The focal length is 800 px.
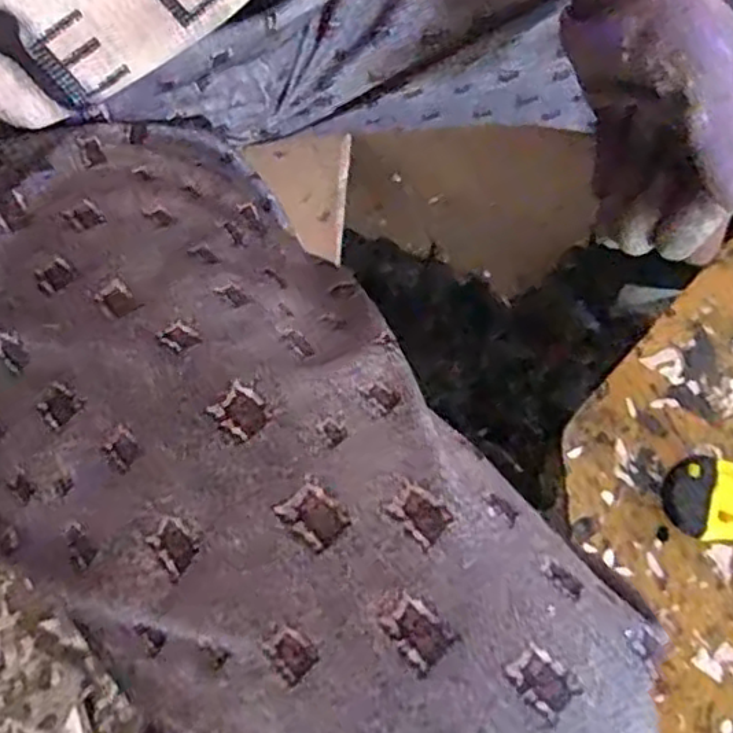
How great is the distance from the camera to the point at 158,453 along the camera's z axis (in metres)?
0.24

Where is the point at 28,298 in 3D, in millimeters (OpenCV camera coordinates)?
(-114, -24, 269)

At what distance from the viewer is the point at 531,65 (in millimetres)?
456

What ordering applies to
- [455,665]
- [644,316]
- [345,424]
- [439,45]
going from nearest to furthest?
1. [455,665]
2. [345,424]
3. [439,45]
4. [644,316]

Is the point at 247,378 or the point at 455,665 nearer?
the point at 455,665

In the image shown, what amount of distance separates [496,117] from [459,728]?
402mm

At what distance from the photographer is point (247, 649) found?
0.21 meters

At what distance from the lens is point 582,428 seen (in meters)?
0.48

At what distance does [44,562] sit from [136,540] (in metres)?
0.04

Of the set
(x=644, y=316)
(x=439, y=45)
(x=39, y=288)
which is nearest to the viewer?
(x=39, y=288)

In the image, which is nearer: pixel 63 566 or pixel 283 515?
pixel 283 515

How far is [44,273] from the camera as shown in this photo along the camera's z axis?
274mm

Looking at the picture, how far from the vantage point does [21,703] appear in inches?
26.12

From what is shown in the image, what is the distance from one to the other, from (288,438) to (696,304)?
1.188ft

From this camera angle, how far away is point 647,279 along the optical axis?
2.495ft

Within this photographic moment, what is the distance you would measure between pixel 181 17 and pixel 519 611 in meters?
0.23

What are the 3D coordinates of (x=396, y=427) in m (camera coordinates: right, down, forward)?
(0.008, 0.015, 0.239)

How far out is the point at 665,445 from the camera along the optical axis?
0.47m

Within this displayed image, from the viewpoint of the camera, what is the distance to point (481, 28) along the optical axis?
438mm

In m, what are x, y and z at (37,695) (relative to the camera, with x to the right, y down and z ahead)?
(-0.246, 0.233, 0.668)

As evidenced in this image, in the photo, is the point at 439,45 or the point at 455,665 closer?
the point at 455,665

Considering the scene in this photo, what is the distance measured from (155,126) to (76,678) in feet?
1.62

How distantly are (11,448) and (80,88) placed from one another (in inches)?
5.06
